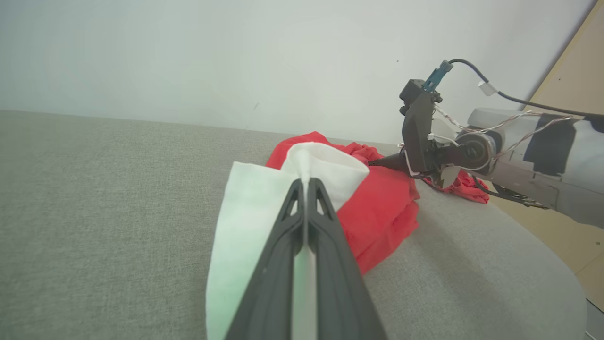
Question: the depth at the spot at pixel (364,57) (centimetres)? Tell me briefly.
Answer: The spot at pixel (364,57) is at a depth of 60.2 centimetres.

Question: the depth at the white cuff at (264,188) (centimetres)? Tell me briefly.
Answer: The white cuff at (264,188) is at a depth of 11.7 centimetres.

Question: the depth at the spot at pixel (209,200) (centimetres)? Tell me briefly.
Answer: The spot at pixel (209,200) is at a depth of 23.1 centimetres.

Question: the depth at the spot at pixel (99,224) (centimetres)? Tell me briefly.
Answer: The spot at pixel (99,224) is at a depth of 17.4 centimetres.

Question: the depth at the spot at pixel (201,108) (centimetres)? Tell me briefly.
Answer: The spot at pixel (201,108) is at a depth of 51.9 centimetres.

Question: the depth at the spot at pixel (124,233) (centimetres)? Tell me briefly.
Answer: The spot at pixel (124,233) is at a depth of 17.4 centimetres.

